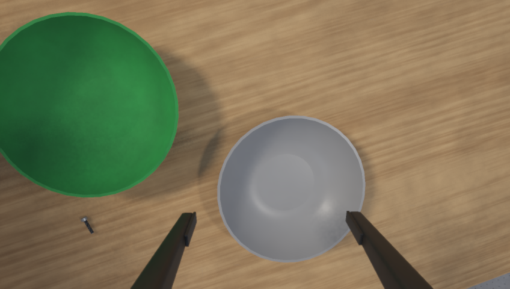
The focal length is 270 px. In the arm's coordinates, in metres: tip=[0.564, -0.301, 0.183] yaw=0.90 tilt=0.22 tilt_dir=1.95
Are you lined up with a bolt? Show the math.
Bolt: at (87, 224)
Going straight down, the gripper lands at: (246, 161)
Error right in the image ≈ -0.196 m
Error up in the image ≈ -0.075 m
Image right, in the arm's axes = (cos(yaw), sin(yaw)) = (cos(0.90), sin(0.90)) = (0.622, 0.783)
Image up, in the arm's axes = (-sin(yaw), cos(yaw)) = (-0.783, 0.622)
Move = error right × image right + error up × image up = -0.196 × (0.622, 0.783) + (-0.075) × (-0.783, 0.622) = (-0.063, -0.200) m
Goal = tip + move = (0.564, -0.301) + (-0.063, -0.200) = (0.501, -0.501) m
Distance to move = √((-0.063)² + (-0.200)²) = 0.210 m
Lined up (within 0.02 m)? 0.210 ≥ 0.02, so no
